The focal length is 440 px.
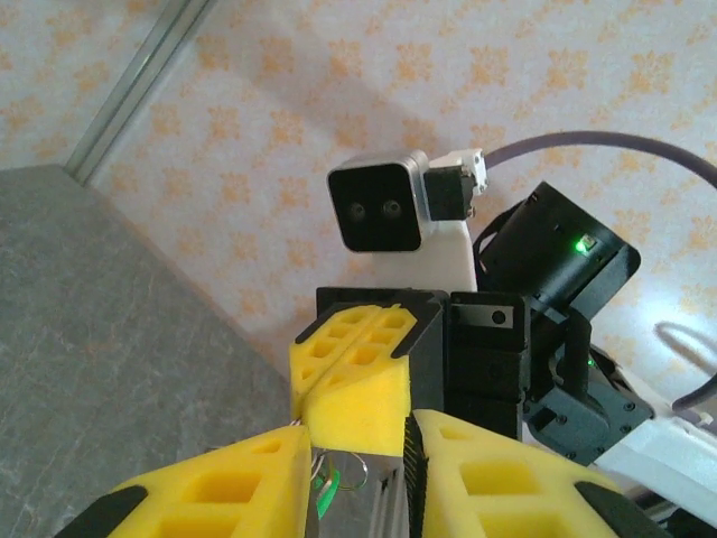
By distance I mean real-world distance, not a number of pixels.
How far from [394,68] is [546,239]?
42.4 centimetres

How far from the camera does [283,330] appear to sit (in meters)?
0.74

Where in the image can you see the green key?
(325, 495)

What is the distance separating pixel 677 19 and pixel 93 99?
2.445ft

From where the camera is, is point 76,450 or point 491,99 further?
point 491,99

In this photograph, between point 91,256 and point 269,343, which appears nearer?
point 91,256

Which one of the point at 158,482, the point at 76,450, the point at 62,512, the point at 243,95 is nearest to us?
the point at 158,482

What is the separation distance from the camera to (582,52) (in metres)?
0.53

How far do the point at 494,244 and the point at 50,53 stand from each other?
537mm

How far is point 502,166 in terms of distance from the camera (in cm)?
59.4

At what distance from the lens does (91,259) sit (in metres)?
0.58

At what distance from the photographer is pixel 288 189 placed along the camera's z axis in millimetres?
660

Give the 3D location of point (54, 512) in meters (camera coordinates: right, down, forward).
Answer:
(-0.255, 0.207, 0.373)

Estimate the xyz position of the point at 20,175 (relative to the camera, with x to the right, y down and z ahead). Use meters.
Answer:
(-0.449, -0.128, 0.590)

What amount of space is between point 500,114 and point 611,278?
39.2 centimetres

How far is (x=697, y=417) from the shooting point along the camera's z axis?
29.5 cm

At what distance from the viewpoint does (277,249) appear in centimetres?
69.5

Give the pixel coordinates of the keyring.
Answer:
[365,475]

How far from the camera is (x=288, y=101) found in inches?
24.32
